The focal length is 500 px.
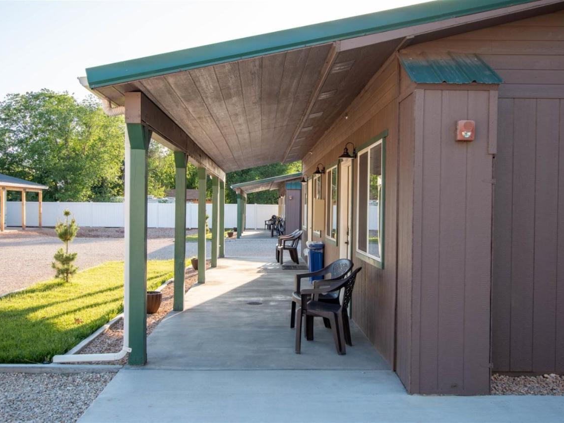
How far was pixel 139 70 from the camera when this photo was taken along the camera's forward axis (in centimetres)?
361

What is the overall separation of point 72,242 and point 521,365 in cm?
1897

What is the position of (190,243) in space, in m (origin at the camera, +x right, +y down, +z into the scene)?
(-3.57, 1.26, 19.64)

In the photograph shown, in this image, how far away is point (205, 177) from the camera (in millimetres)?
8833

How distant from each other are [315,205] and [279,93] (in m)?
4.52

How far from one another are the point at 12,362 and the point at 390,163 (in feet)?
12.5

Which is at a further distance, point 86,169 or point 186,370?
point 86,169

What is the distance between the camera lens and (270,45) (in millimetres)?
3603

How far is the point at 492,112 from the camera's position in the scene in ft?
12.1

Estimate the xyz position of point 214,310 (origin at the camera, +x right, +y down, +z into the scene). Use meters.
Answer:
(-0.91, 1.34, 6.81)

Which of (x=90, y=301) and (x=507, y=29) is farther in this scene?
(x=90, y=301)

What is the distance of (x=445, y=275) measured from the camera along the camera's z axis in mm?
3701

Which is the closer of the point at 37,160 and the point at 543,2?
the point at 543,2

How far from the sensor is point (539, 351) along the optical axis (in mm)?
4135

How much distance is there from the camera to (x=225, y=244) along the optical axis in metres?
19.7

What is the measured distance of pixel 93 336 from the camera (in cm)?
535

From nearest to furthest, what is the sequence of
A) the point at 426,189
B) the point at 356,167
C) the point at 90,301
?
the point at 426,189
the point at 356,167
the point at 90,301

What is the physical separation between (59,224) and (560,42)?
27.4 ft

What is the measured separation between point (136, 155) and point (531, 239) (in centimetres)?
332

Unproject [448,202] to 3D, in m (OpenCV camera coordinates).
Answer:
(1.21, -0.07, 3.71)

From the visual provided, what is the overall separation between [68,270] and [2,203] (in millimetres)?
18097

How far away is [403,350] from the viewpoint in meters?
3.94

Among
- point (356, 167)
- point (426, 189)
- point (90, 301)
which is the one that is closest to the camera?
point (426, 189)
